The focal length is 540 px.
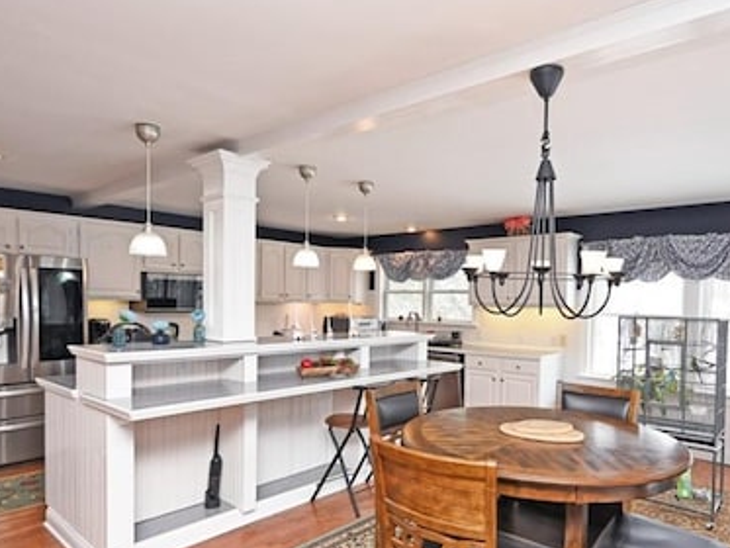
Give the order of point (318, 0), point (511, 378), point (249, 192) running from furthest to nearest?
point (511, 378)
point (249, 192)
point (318, 0)

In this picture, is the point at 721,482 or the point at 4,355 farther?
the point at 4,355

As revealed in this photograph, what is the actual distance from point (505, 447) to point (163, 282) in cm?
472

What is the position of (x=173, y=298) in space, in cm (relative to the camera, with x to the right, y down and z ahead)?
(-204, 29, 597)

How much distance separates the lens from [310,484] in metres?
3.82

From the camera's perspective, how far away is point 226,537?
3181 mm

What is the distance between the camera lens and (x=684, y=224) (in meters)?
5.01

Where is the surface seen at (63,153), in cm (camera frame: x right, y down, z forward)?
(-204, -80, 391)

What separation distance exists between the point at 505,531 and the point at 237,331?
6.76 ft

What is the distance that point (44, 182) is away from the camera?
4870 mm

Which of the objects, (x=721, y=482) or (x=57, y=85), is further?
(x=721, y=482)

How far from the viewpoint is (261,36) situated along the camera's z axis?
85.1 inches

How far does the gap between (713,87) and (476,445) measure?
1.91 meters

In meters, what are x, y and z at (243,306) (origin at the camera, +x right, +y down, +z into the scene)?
(-0.77, 0.22, 3.56)

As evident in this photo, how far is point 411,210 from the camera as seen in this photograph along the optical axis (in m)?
5.78

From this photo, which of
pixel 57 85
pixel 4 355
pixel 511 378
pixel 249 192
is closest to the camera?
pixel 57 85

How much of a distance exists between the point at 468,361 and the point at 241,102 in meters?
4.02

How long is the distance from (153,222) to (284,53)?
439 cm

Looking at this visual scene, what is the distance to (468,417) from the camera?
2.55 meters

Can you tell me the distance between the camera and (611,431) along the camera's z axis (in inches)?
90.2

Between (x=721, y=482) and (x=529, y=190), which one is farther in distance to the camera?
(x=529, y=190)

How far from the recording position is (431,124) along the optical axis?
311 cm

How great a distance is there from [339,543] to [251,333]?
1419 millimetres
